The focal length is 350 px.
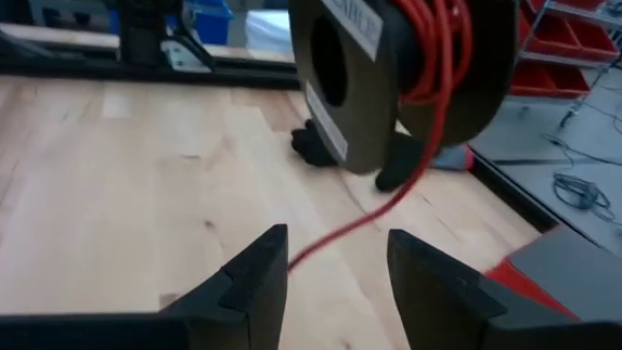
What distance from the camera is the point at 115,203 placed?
0.27 m

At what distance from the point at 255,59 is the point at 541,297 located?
1.621ft

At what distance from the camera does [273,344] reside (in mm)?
83

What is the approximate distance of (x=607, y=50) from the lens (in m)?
2.82

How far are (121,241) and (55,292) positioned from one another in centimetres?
4.9

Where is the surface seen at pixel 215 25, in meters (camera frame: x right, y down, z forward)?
(-0.457, -0.712, 1.667)

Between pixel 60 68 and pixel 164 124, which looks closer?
pixel 164 124

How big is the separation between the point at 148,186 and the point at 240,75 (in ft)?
0.83

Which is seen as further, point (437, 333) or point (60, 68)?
point (60, 68)

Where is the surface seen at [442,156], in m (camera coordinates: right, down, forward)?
(0.158, -0.022, 0.423)

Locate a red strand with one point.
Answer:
[396, 201]

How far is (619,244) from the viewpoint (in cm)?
178.5

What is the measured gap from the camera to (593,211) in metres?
2.01

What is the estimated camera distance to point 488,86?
0.285 ft

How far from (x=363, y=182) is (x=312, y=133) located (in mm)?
79

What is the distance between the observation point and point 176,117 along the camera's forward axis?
39.1cm

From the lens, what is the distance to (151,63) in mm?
445

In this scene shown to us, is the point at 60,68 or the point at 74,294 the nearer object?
the point at 74,294
